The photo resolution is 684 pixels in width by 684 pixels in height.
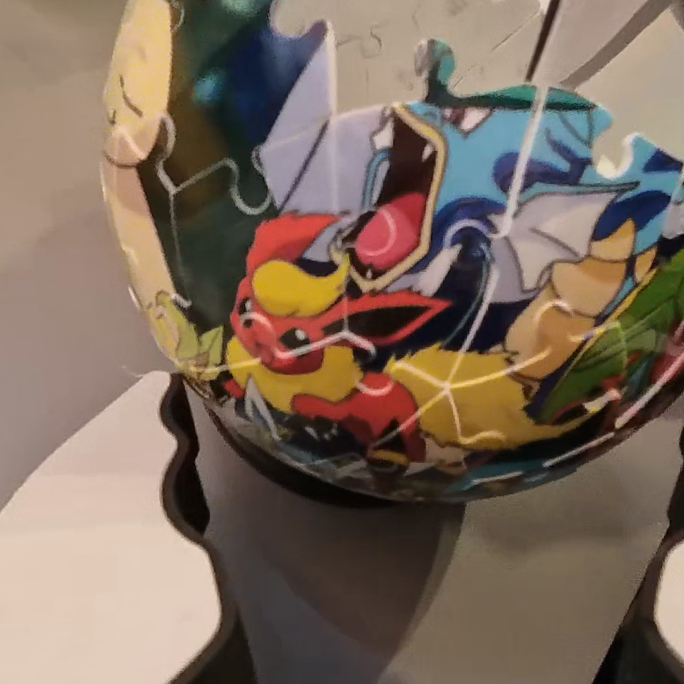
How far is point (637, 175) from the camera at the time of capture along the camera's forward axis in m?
0.085

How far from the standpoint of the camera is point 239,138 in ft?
0.305

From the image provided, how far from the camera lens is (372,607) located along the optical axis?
0.531ft

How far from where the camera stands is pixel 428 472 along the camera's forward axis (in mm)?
106

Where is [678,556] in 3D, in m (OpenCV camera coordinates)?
(0.041, 0.026, 0.072)

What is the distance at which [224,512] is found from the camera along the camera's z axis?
167mm

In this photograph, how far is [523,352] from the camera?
0.089m

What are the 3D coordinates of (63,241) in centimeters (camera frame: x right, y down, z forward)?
(-7.5, -2.6, 20.0)

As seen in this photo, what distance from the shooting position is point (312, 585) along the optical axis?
0.531 ft

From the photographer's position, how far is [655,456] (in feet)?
0.690

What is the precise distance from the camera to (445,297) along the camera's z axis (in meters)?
0.088

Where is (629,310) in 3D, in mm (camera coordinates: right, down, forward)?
(42, -4, 89)
